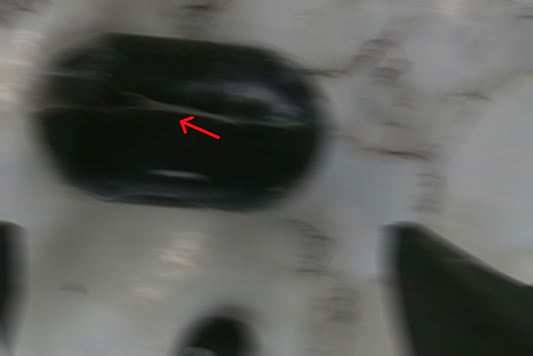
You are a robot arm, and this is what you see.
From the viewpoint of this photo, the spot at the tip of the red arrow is 13.9 cm away.
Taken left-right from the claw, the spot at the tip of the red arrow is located 0.4 cm left.
